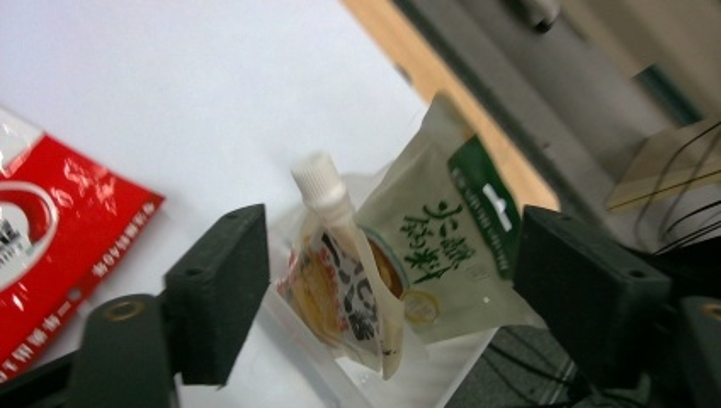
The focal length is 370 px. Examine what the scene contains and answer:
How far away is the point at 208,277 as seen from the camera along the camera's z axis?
6.6cm

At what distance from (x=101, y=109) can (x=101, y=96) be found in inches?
0.48

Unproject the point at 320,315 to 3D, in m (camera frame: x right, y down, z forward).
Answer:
(-0.021, 0.061, 0.202)

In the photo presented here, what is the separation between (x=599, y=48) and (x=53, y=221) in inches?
55.69

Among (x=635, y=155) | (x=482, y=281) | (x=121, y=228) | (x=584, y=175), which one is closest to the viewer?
(x=482, y=281)

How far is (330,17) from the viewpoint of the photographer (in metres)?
0.398

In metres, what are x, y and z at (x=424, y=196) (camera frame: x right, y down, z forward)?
(0.041, -0.005, 0.238)

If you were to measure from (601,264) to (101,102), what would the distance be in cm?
33.6

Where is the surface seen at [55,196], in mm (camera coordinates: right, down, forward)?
(-206, -5, 247)

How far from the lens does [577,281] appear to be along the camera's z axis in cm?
7.6

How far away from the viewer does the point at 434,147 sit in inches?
8.70

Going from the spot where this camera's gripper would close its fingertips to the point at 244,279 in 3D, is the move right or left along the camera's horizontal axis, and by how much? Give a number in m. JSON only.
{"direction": "left", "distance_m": 0.035}

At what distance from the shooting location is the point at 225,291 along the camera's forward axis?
0.072 meters

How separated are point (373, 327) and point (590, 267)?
105 mm

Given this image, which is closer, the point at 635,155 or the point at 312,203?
the point at 312,203

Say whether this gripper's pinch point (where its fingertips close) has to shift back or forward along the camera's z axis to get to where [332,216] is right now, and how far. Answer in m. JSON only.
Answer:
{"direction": "forward", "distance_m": 0.035}

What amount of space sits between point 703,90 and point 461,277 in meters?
1.249

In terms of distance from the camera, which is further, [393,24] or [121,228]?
[393,24]

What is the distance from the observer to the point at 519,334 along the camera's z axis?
1.147m

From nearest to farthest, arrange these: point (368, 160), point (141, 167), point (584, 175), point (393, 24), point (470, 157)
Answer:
point (470, 157) < point (141, 167) < point (368, 160) < point (393, 24) < point (584, 175)

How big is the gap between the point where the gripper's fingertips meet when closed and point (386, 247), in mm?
148

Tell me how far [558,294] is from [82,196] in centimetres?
29.1

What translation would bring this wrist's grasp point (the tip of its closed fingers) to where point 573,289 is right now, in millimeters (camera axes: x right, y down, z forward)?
(36, 12, -35)

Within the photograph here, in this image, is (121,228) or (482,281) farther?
(121,228)

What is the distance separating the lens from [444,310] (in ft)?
0.805

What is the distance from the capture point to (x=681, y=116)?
3.584 ft

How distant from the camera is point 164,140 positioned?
0.950 ft
